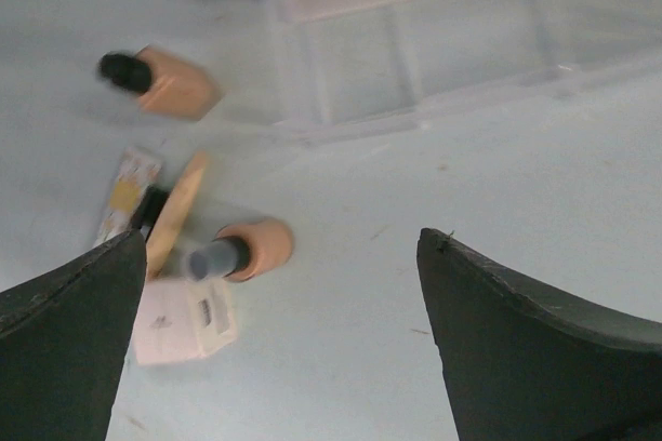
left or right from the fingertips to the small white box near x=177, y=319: left
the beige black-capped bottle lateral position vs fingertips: 7 cm left
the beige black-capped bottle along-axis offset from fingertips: 16 cm
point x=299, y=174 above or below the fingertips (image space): above
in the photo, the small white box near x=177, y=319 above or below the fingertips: below
